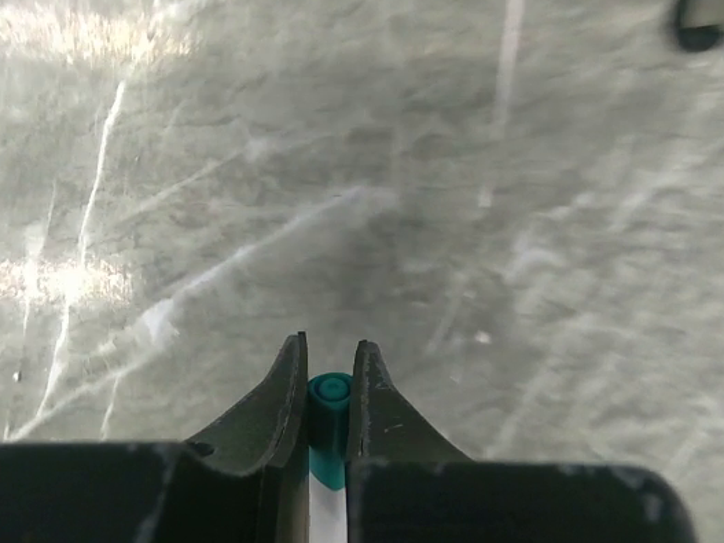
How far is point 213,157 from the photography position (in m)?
0.168

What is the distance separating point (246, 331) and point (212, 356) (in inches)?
0.58

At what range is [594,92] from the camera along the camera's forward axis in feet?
0.633

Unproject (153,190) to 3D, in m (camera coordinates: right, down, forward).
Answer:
(-0.064, -0.025, 0.166)

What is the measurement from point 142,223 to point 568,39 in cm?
15.4

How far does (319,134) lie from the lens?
17.4 centimetres

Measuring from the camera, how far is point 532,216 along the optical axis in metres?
0.202

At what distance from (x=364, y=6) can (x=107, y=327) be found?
0.428ft

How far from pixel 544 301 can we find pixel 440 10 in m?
0.115

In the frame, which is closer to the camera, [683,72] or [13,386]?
[13,386]

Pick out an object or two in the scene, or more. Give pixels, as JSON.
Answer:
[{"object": "slim white plastic pen barrel", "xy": [329, 503]}]

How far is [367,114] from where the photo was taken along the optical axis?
0.176m

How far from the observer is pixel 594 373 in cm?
23.3

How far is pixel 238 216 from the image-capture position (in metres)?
0.175

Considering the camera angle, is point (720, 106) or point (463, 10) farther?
point (720, 106)

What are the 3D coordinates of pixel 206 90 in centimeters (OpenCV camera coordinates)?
(-4.6, -5.4, 16.2)

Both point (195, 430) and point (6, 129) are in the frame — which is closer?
point (6, 129)

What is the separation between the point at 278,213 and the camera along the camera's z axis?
17.8cm
